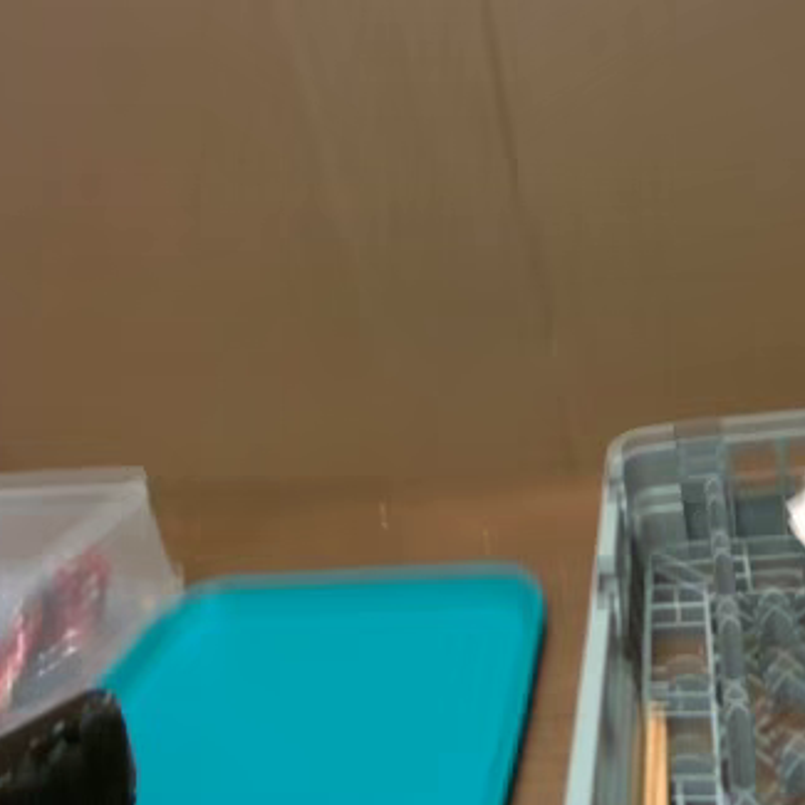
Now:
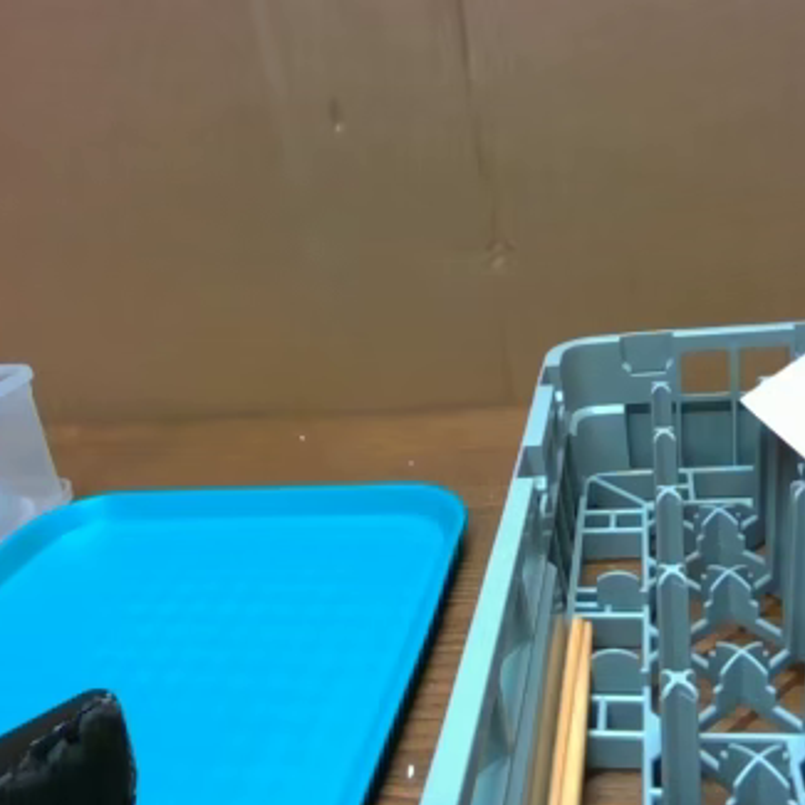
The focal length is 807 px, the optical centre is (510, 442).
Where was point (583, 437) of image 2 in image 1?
[646, 530]
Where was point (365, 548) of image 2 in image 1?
[454, 631]
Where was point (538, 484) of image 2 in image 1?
[614, 602]
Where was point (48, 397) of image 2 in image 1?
[149, 482]
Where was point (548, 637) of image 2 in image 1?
[631, 737]
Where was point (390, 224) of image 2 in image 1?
[454, 321]
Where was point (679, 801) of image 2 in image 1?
out of view
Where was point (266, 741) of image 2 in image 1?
out of view
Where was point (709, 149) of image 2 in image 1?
[746, 244]
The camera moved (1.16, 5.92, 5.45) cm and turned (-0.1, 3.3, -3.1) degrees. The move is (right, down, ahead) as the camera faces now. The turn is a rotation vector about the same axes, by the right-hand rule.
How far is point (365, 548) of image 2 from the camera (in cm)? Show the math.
In image 1: (454, 631)
Lens distortion: small
With the camera's turn undone = (454, 631) rotated by (0.1, -3.3, 3.1) degrees = (397, 626)
Parallax in y = 626 - 548 = 78 px
Pixels from centre = 626 - 442 = 184 px
Depth = (focal length · move down - pixels from centre · move ahead) / parallax = (807 · 5.92 - 184 · 5.45) / 78 = (4777.44 - 1002.8) / 78 = 3774.64 / 78 = 48.4 cm
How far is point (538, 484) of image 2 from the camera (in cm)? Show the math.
In image 1: (614, 602)
Lens distortion: small
With the camera's turn undone = (614, 602) rotated by (0.1, -3.3, 3.1) degrees = (558, 604)
Parallax in y = 604 - 484 = 120 px
Pixels from centre = 604 - 442 = 162 px
Depth = (focal length · move down - pixels from centre · move ahead) / parallax = (807 · 5.92 - 162 · 5.45) / 120 = (4777.44 - 882.9) / 120 = 3894.54 / 120 = 32.5 cm
